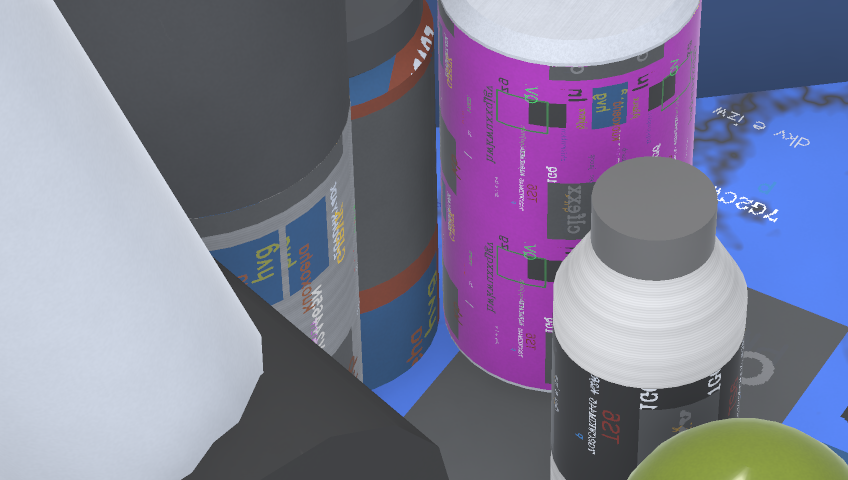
Give me the depth of the bottle at (643, 322). In cm, please. Return JSON.
=> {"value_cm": 71.1}
Give me the depth of the spot at (499, 349). In cm, please. Return JSON.
=> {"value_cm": 79.3}
Give me the depth of the spot at (314, 63). In cm, please. Return JSON.
=> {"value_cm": 62.7}
Give me the depth of the spot at (275, 420). In cm, please. Return JSON.
=> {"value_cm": 55.7}
Give me the depth of the spot at (617, 457). In cm, please. Return JSON.
=> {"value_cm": 73.9}
Give me the depth of the spot at (610, 180). In cm, please. Return JSON.
=> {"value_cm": 71.5}
How far is the spot at (815, 461) from me, looking through this camera in cm? Return JSON.
=> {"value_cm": 69.7}
Work out how far the spot at (561, 42) is from the camera's viewpoint. In cm, please. Return JSON.
=> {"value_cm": 71.9}
